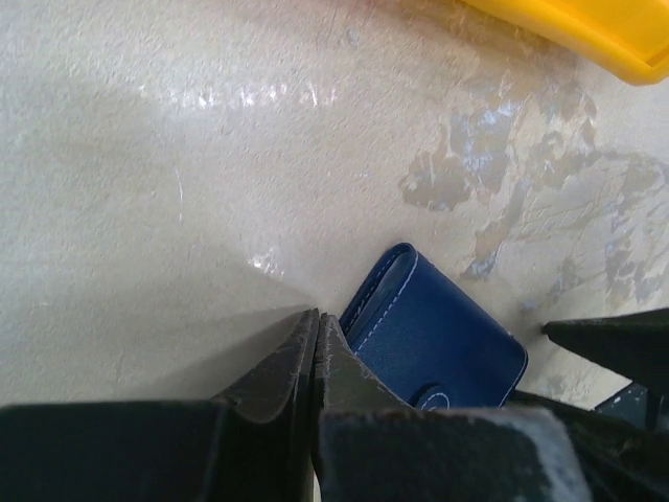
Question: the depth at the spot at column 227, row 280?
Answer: Roughly 0.132 meters from the viewpoint.

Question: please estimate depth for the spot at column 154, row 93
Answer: Maybe 0.109 meters.

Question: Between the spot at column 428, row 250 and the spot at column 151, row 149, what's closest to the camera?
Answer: The nearer one is the spot at column 151, row 149.

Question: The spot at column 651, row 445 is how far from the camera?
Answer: Approximately 0.138 meters.

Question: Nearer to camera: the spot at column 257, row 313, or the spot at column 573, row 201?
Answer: The spot at column 257, row 313.

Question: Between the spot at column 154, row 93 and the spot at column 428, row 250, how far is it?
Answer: Best guess: 0.115 meters.

